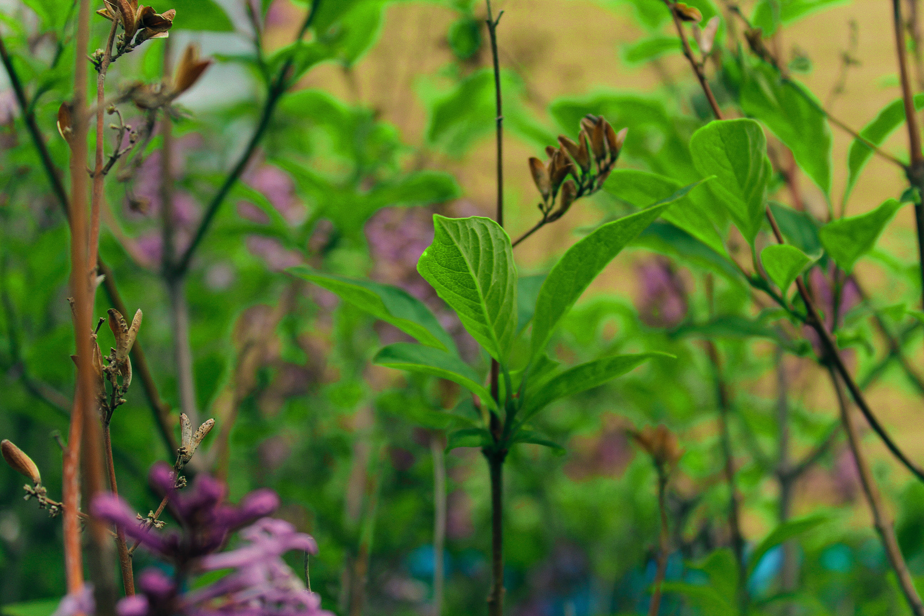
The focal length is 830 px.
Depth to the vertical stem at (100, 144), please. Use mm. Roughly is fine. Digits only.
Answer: 220
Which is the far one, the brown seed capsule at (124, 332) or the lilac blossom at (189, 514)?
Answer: brown seed capsule
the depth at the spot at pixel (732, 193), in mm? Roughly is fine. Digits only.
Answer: 312
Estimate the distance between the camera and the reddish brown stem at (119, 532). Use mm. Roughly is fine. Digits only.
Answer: 217
